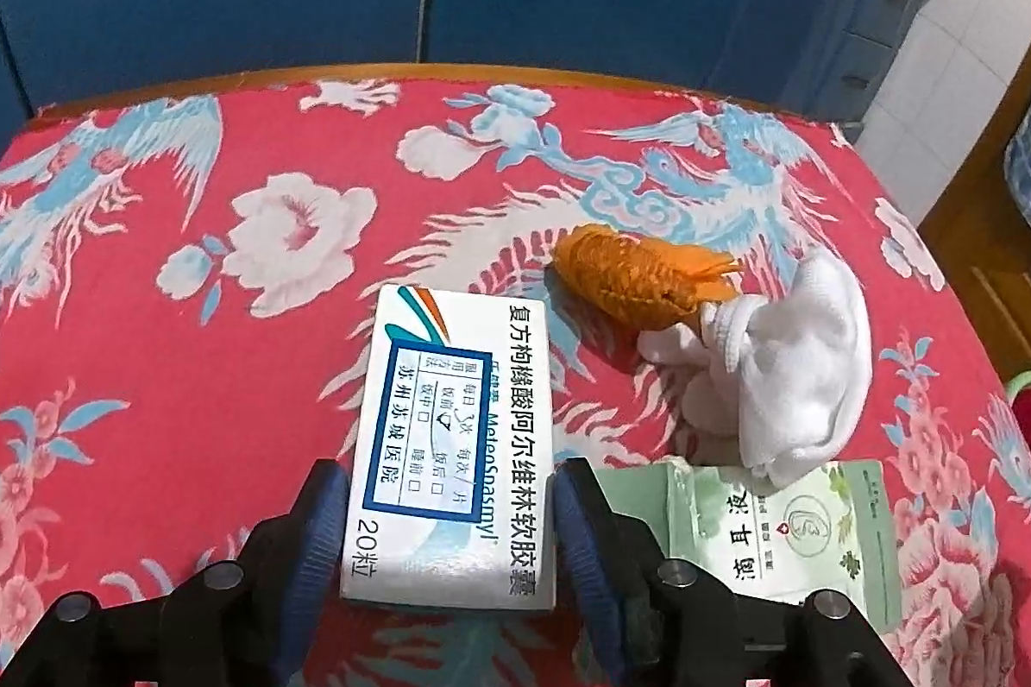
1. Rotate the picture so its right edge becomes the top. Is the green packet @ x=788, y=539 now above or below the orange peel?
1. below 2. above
2
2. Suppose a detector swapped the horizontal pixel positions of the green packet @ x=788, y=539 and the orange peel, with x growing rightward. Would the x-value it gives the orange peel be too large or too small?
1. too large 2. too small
1
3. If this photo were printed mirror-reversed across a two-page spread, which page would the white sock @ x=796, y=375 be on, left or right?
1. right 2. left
2
